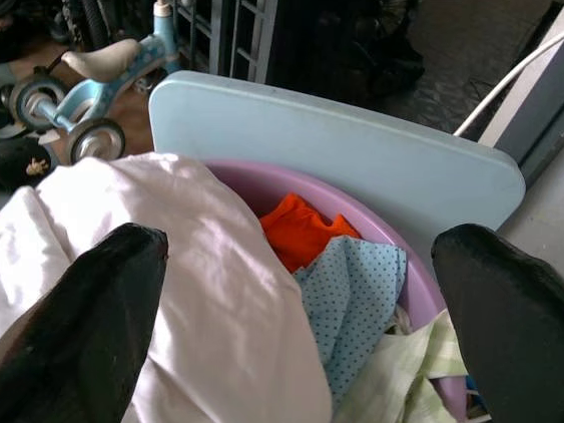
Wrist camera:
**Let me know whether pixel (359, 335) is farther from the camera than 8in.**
Yes

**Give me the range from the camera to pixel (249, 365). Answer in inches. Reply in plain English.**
9.0in or so.

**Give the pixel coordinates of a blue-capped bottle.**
This image doesn't seem to have a blue-capped bottle in it.

